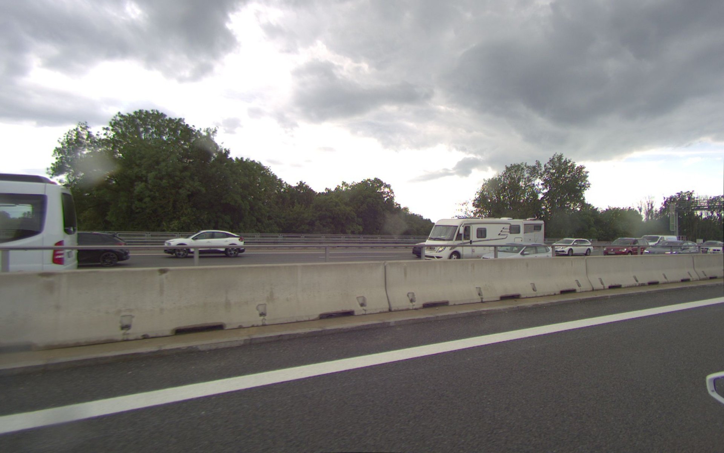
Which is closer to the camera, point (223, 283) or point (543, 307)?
point (223, 283)

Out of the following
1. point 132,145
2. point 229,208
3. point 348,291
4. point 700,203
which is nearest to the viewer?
point 348,291

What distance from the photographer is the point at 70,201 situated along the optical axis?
9260 mm

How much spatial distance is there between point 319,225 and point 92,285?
63.2 m

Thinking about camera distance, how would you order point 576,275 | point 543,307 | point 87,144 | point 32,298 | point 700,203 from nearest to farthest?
point 32,298 < point 543,307 < point 576,275 < point 87,144 < point 700,203

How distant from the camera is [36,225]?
29.2 ft

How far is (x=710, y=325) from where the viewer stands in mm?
6102

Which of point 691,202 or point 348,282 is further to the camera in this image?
point 691,202

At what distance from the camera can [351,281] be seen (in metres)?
6.18

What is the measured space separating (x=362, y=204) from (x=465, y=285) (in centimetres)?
6973

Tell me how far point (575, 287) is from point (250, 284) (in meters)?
7.66

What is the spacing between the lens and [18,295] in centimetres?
415

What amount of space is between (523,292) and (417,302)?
9.47ft

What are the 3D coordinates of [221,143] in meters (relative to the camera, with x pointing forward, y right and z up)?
(58.95, -22.82, 13.06)

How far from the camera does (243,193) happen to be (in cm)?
5228

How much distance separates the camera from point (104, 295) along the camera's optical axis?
454cm

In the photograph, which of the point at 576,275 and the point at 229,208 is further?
the point at 229,208

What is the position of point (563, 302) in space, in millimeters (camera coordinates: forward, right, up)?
(7697, 4110, -1468)

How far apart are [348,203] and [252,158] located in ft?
75.0

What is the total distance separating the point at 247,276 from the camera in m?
5.36

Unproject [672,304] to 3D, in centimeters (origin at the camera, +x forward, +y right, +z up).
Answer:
(775, 643, -151)

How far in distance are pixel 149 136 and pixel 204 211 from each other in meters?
11.3

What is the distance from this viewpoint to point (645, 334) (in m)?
5.48
